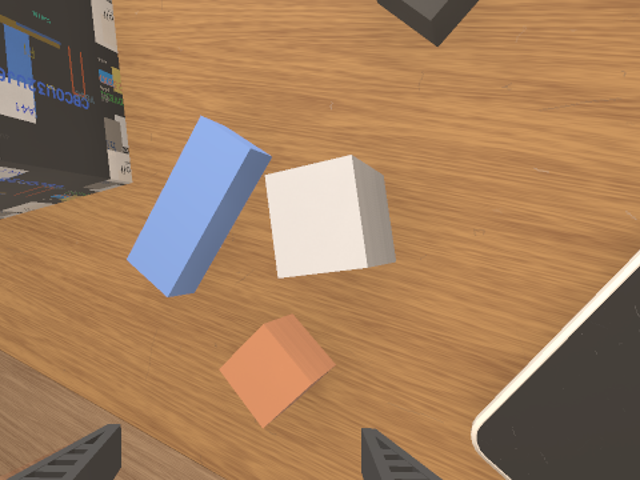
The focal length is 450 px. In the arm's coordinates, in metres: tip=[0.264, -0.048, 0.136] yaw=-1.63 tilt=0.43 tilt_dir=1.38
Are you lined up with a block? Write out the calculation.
Block: pixel (276, 367)
Spot straight below the gripper: (329, 374)
Gap right in the picture ≈ -0.013 m
Gap up in the picture ≈ 0.009 m
Picture right, in the arm's axes = (cos(yaw), sin(yaw)) = (cos(-1.63), sin(-1.63)) = (-0.059, -0.998)
Picture up, in the arm's axes = (-sin(yaw), cos(yaw)) = (0.998, -0.059)
Move = gap right × picture right + gap up × picture up = -0.013 × (-0.059, -0.998) + 0.009 × (0.998, -0.059) = (0.010, 0.012) m
New position = tip + move = (0.264, -0.048) + (0.010, 0.012) = (0.274, -0.036) m
Length of the move = √(0.010² + 0.012²) = 0.016 m
Lined up (within 0.02 m)? 0.016 < 0.02, so yes
